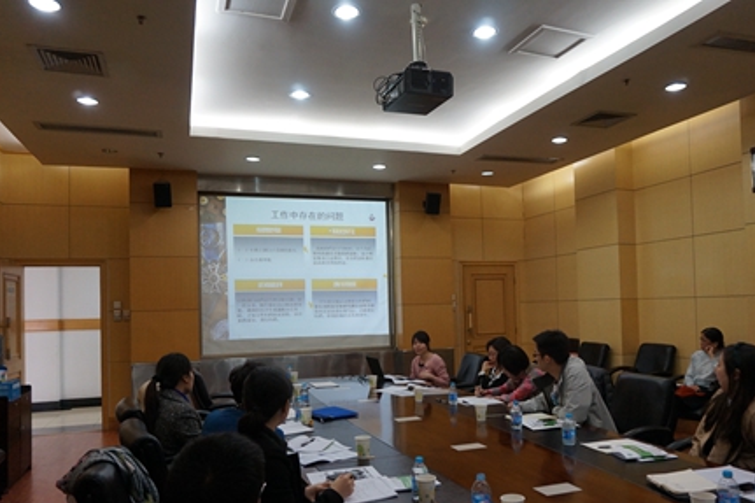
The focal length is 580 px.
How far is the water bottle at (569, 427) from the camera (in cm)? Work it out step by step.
Endpoints: (569, 412), (568, 446)
True size ≈ 17.1 cm
Apparent size = √((569 - 568)² + (446 - 412)²) = 34 px
Depth = focal length · true size / apparent size = 580 · 17.1 / 34 = 291.7 cm
